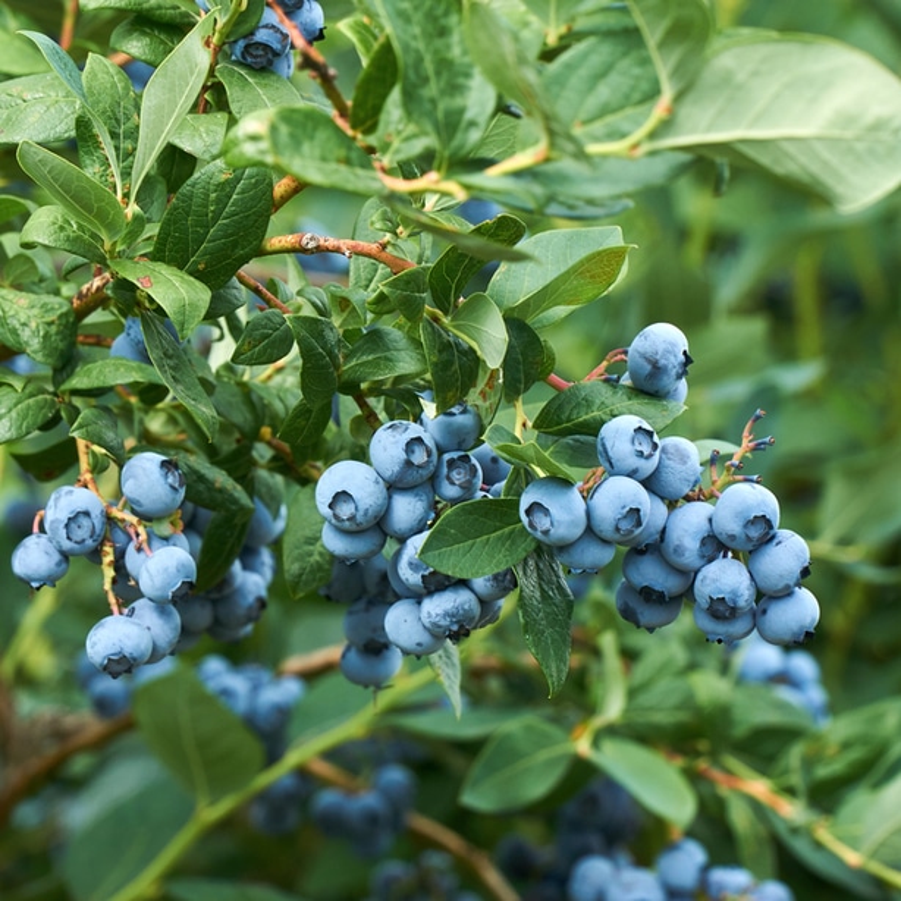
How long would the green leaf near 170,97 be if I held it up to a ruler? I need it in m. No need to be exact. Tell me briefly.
The estimated length of the green leaf near 170,97 is 0.04 m.
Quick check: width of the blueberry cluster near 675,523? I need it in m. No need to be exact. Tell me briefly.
The blueberry cluster near 675,523 measures 0.06 m across.
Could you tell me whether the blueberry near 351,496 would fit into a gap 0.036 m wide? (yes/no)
Yes.
